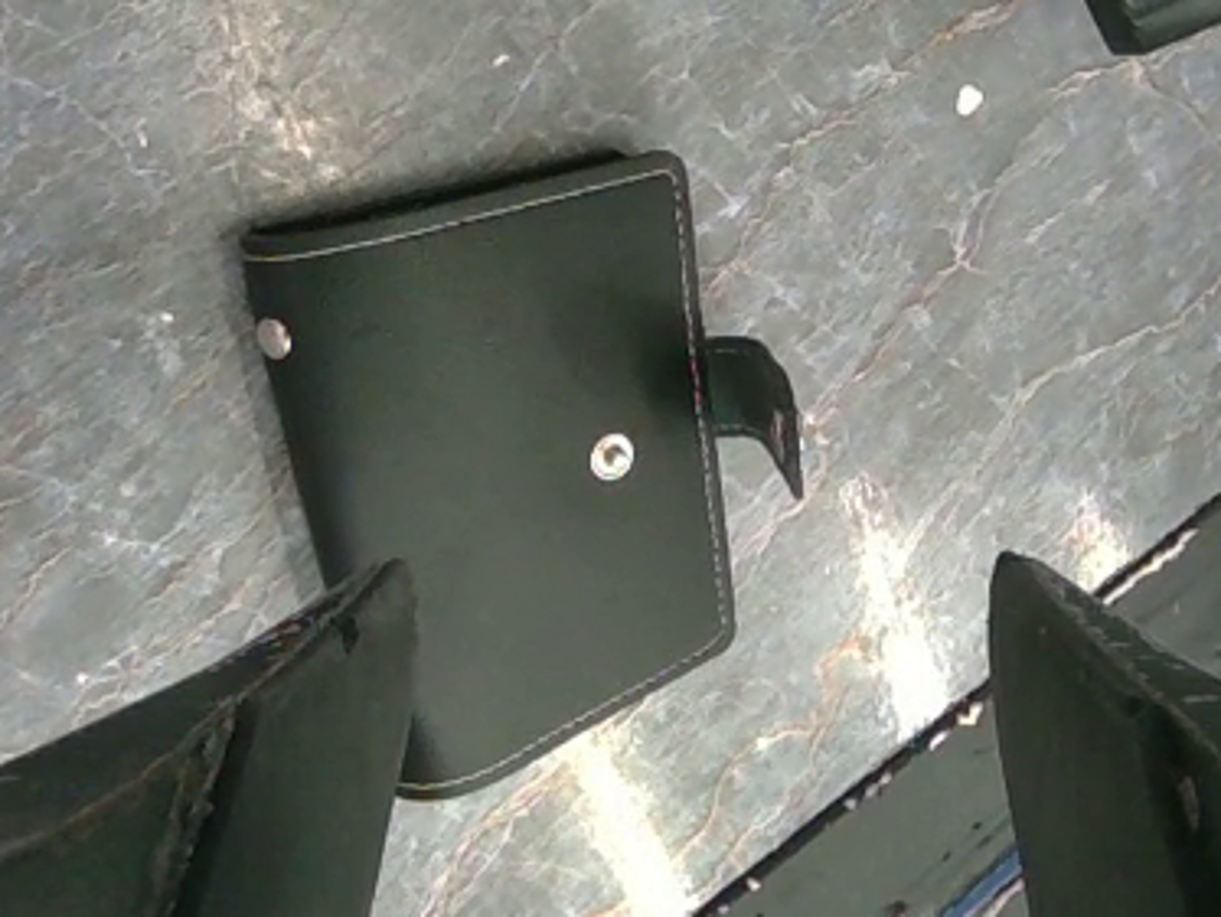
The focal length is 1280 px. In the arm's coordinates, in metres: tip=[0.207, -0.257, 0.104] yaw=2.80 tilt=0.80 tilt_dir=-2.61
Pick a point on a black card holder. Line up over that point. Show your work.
Black card holder: at (510, 399)
Where the gripper would land: (431, 428)
Gap right in the image ≈ 0.014 m
Gap up in the image ≈ 0.003 m
Image right, in the arm's axes = (cos(yaw), sin(yaw)) = (cos(2.80), sin(2.80)) = (-0.942, 0.335)
Image up, in the arm's axes = (-sin(yaw), cos(yaw)) = (-0.335, -0.942)
Move = gap right × image right + gap up × image up = 0.014 × (-0.942, 0.335) + 0.003 × (-0.335, -0.942) = (-0.014, 0.002) m
New position = tip + move = (0.207, -0.257) + (-0.014, 0.002) = (0.193, -0.255) m
Distance to move = √((-0.014)² + 0.002²) = 0.014 m
Lined up already (within 0.02 m)? 0.014 < 0.02, so yes
